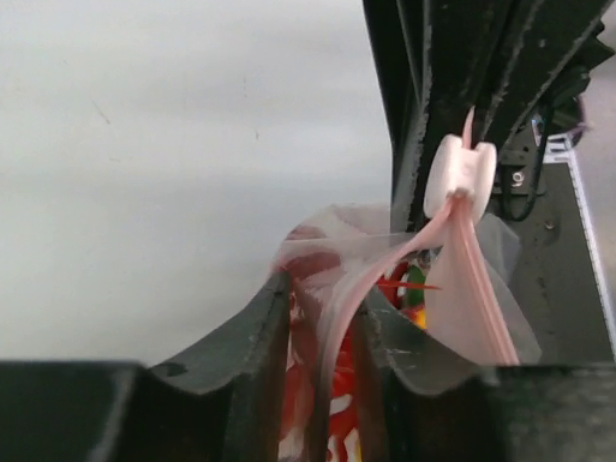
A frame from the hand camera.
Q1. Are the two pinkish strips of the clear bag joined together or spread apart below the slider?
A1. The two strips are spread apart below the slider.

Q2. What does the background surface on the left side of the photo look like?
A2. It is a plain, pale white or light grey surface.

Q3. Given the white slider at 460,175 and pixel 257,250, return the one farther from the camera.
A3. pixel 257,250

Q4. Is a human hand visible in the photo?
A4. No, no human hand is visible in the photo.

